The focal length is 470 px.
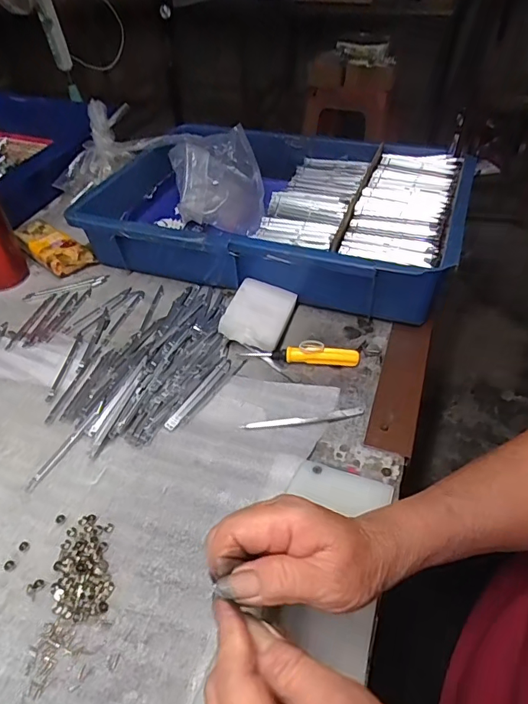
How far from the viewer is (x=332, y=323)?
49.0cm

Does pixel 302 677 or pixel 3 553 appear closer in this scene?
pixel 302 677

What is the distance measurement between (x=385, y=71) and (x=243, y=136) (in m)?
1.039

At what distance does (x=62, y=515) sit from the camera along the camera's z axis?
35.2cm

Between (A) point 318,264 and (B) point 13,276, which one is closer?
(A) point 318,264

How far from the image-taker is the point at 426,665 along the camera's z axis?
437 millimetres

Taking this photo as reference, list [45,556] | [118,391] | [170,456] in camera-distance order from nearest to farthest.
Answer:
[45,556]
[170,456]
[118,391]

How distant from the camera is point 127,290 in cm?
54.1

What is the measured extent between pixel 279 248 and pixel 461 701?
384 mm

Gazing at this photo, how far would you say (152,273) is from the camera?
21.85 inches

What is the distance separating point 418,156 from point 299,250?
0.247 metres

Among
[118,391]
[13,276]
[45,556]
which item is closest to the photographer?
[45,556]

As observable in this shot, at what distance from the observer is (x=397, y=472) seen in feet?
1.201

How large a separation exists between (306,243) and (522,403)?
877 mm

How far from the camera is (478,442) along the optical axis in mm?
1079

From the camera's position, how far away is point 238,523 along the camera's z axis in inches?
9.48

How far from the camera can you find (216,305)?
1.685 ft

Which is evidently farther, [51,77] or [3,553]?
[51,77]

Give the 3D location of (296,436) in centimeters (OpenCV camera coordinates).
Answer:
(2.7, 7.1, 39.2)

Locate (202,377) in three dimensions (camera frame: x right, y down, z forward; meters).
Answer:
(-0.057, 0.024, 0.439)

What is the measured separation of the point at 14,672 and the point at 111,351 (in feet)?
0.894

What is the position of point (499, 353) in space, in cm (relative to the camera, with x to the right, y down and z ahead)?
(64.0, 0.4, 126.9)

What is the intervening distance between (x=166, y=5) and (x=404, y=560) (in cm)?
171.1
